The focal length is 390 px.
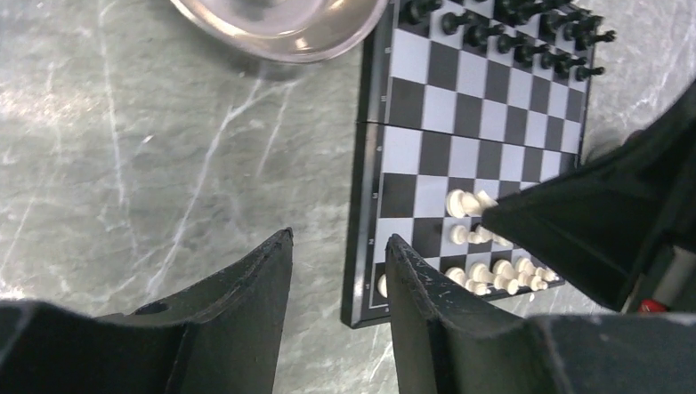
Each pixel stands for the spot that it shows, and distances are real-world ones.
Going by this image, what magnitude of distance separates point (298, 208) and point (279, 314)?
0.136 metres

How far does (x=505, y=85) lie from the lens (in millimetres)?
320

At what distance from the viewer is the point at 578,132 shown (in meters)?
0.394

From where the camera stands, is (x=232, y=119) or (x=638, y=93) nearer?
(x=232, y=119)

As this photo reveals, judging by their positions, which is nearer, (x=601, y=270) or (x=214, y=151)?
(x=601, y=270)

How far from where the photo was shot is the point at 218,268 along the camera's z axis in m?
0.227

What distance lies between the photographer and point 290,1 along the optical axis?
8.93 inches

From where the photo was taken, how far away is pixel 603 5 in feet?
1.385

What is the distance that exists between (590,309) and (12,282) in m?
0.576

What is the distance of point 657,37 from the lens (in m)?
0.504

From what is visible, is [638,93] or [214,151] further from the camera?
[638,93]

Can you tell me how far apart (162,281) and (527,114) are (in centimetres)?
31.7

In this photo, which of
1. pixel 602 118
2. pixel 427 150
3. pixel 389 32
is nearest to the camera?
pixel 389 32

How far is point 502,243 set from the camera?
335 millimetres

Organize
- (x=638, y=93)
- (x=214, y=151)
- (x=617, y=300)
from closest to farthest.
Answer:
1. (x=617, y=300)
2. (x=214, y=151)
3. (x=638, y=93)

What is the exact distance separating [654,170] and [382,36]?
17.2 cm

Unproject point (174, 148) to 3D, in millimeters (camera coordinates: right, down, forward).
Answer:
(-93, -26, 206)

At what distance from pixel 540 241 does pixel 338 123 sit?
0.142m

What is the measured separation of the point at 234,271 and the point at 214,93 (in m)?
0.145

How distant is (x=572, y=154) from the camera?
0.392 m

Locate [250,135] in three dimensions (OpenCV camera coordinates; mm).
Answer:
(-58, -36, 227)

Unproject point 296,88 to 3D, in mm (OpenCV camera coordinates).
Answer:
(-32, -68, 239)

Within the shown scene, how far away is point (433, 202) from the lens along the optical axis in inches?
11.47
